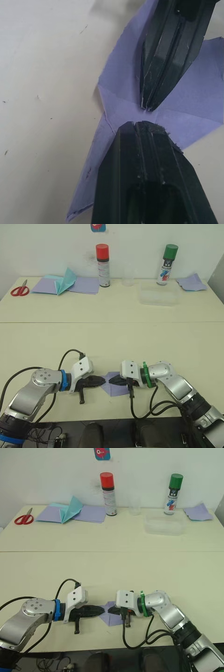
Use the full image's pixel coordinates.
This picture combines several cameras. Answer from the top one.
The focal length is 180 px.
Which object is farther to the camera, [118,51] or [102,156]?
[118,51]

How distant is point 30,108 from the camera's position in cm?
10.2

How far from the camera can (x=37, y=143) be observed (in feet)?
0.310

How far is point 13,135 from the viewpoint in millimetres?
95

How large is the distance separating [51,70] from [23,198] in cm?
7.0

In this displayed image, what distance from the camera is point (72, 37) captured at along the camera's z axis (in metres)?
0.124

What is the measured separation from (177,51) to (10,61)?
9.7 centimetres

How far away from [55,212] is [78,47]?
9.5 centimetres

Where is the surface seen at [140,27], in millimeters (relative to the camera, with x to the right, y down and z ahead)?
(19, -58, 124)

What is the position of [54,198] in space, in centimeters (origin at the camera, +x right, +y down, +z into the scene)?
(-2.6, 3.9, 8.3)

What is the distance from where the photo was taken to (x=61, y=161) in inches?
3.58

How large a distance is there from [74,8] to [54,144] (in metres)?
0.101

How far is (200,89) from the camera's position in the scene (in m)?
0.117

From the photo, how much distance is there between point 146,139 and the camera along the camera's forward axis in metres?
0.071

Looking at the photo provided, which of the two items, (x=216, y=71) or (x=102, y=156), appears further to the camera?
(x=216, y=71)

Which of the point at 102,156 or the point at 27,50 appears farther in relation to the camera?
the point at 27,50

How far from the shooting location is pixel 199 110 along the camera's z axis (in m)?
0.109

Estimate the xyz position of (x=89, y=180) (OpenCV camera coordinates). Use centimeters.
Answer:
(-1.0, 3.1, 8.5)

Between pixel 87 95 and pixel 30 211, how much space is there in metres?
0.062

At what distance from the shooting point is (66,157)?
0.301 feet

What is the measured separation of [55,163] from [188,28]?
0.098 m
